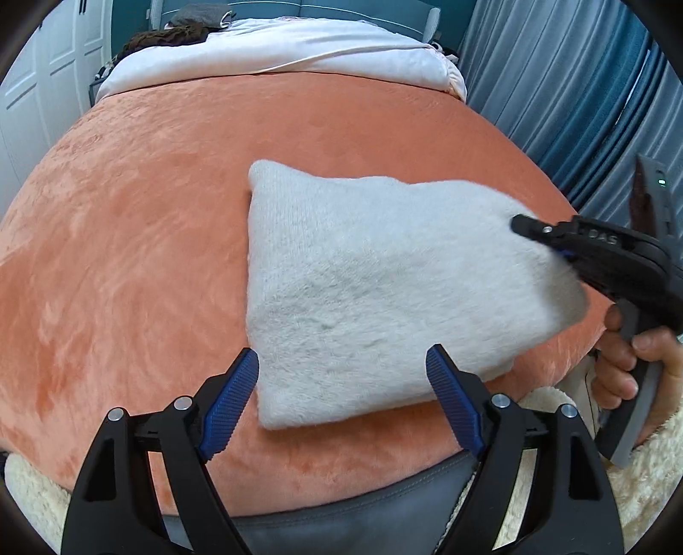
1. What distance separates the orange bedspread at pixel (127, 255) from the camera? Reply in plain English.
The orange bedspread at pixel (127, 255) has a depth from the camera of 0.218 m.
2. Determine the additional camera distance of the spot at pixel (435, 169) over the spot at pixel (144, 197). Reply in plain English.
In this image, the spot at pixel (435, 169) is behind the spot at pixel (144, 197) by roughly 0.187 m.
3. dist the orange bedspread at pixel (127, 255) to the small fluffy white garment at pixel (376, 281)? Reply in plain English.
Between the orange bedspread at pixel (127, 255) and the small fluffy white garment at pixel (376, 281), the distance is 0.266 m.
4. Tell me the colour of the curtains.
The curtains are blue and greyish-blue.
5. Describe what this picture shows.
A soft whitish fabric item lies on an orange bedspread, with black gripper jaws in front of it and a hand holding another black gripper device at the right.
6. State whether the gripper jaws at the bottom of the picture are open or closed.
The gripper jaws are open.
